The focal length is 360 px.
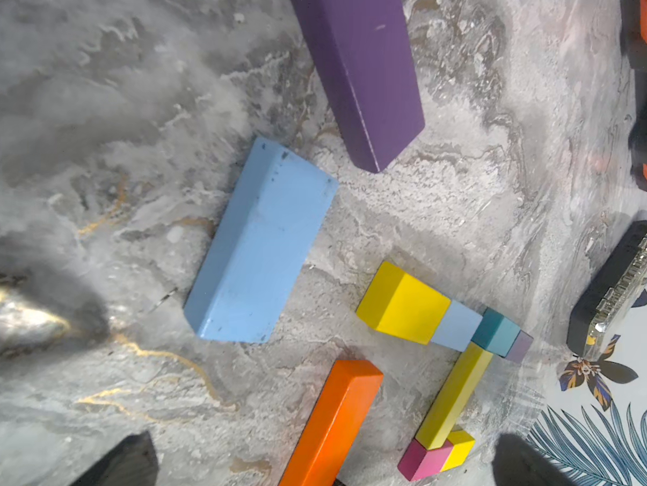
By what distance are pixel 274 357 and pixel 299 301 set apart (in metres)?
0.026

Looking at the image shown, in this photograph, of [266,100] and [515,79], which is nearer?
[266,100]

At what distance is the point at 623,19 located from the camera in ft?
0.817

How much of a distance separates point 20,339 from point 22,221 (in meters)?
0.031

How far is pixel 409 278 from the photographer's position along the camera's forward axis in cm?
17.3

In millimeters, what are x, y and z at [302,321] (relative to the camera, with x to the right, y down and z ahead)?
(-10, 32, 159)

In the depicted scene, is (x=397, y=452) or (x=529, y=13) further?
(x=397, y=452)

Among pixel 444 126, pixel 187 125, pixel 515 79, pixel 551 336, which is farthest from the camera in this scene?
pixel 551 336

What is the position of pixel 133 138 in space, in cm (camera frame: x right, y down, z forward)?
(-4.9, -2.5, 9.3)

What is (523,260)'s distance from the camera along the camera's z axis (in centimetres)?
30.6

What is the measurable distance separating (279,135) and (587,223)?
405 mm

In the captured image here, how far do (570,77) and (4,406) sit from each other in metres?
0.317

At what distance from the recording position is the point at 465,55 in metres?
0.163

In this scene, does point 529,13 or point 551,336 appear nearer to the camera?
point 529,13

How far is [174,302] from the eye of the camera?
0.117 metres

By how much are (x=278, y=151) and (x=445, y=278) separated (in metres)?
0.160

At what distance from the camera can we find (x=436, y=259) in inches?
8.36

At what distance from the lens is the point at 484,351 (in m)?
0.285

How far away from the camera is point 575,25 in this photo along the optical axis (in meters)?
0.215

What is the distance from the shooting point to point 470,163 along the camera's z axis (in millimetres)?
198

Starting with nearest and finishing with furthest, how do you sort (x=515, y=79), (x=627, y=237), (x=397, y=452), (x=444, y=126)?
(x=444, y=126)
(x=515, y=79)
(x=397, y=452)
(x=627, y=237)

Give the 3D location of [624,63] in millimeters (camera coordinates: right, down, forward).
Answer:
(236, -131, 286)

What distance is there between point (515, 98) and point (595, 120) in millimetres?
146
